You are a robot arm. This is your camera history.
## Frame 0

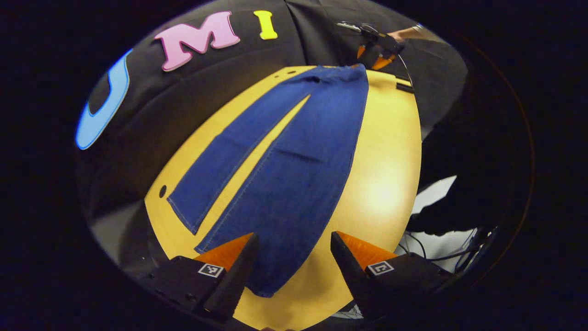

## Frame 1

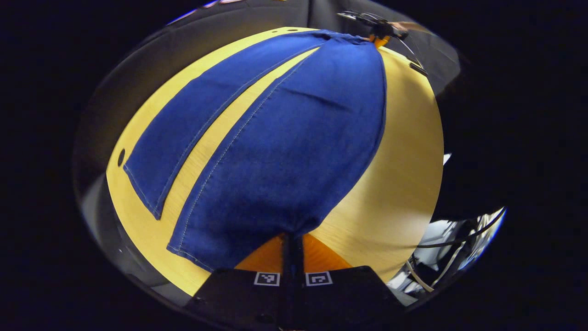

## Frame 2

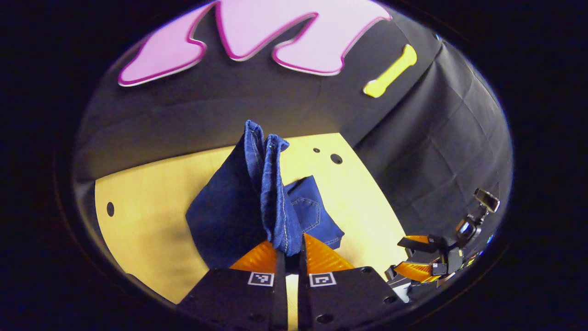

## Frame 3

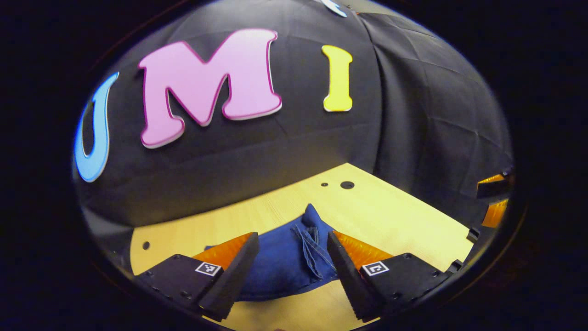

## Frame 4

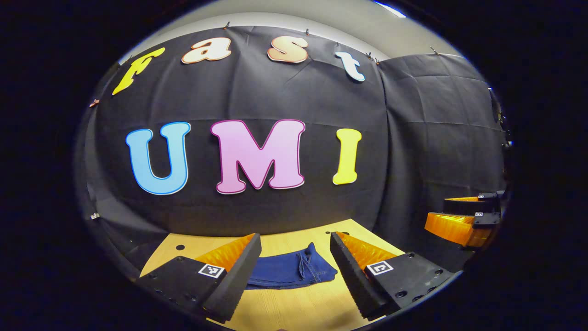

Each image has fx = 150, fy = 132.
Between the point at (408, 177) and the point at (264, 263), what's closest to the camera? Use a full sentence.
Comparing the point at (408, 177) with the point at (264, 263), the nearer to the camera is the point at (264, 263).
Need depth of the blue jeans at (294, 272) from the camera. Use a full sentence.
The distance between the camera and the blue jeans at (294, 272) comes out to 41 cm.
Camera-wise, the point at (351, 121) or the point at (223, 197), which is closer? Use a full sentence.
Between the point at (351, 121) and the point at (223, 197), the one more in the foreground is the point at (223, 197).
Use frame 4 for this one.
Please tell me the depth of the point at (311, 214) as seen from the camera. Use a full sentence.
The point at (311, 214) sits 69 cm from the camera.
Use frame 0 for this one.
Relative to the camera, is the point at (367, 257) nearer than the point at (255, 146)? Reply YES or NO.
YES
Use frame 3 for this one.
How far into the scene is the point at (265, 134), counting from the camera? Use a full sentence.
Measured from the camera, the point at (265, 134) is 32 cm away.
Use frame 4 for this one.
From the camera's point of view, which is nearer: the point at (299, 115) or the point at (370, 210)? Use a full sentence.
From the camera's viewpoint, the closer of the point at (299, 115) and the point at (370, 210) is the point at (299, 115).
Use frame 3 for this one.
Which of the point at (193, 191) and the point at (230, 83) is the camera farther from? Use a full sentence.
When the point at (193, 191) and the point at (230, 83) are compared by camera distance, the farther is the point at (193, 191).
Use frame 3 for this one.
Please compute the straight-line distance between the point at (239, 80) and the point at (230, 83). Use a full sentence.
Taking depth into account, the point at (239, 80) and the point at (230, 83) are 2 cm apart.
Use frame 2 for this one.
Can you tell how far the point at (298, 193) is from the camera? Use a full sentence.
The z-distance from the camera to the point at (298, 193) is 39 cm.
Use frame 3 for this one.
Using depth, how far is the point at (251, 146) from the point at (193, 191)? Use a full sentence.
Taking depth into account, the point at (251, 146) and the point at (193, 191) are 20 cm apart.
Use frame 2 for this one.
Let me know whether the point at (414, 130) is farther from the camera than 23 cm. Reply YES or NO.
YES
